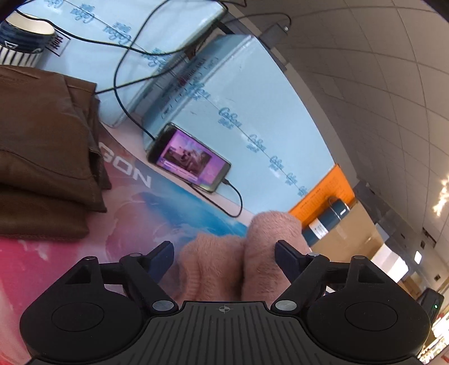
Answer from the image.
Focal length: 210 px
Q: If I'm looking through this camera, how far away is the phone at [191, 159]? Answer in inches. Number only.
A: 14.3
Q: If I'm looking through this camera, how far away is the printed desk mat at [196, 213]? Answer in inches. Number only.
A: 12.4
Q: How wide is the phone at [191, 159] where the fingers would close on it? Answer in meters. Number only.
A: 0.074
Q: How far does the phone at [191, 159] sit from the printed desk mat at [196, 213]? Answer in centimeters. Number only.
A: 10.5
